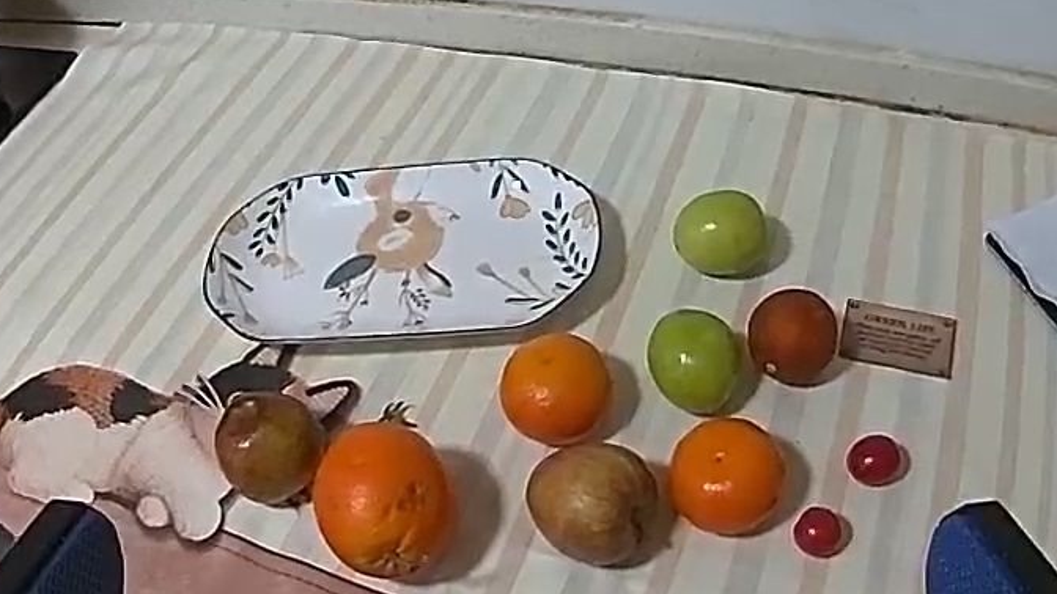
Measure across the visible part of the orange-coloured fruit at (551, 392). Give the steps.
Actual size ≈ 6.4 cm
Edge pixels: (516, 428), (595, 349)
Apparent size = √((595 - 516)² + (428 - 349)²) = 112 px
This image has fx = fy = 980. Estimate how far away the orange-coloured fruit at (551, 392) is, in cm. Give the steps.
Distance from the camera = focal length · actual size / apparent size = 980 · 6.4 / 112 = 56.0 cm
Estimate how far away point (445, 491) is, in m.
0.497
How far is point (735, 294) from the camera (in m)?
0.626
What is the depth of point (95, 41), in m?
0.962
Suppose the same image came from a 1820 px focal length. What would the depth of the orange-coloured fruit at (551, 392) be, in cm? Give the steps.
Distance from the camera = focal length · actual size / apparent size = 1820 · 6.4 / 112 = 104.0 cm
